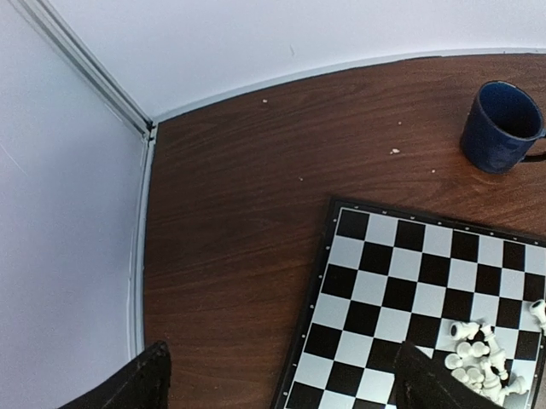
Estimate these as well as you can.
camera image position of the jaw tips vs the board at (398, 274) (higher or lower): lower
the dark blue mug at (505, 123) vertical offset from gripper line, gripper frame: up 76 mm
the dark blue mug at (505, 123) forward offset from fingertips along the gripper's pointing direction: 245 mm
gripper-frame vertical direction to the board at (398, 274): down
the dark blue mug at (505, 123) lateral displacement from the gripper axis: right 288 mm
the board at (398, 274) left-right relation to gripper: right
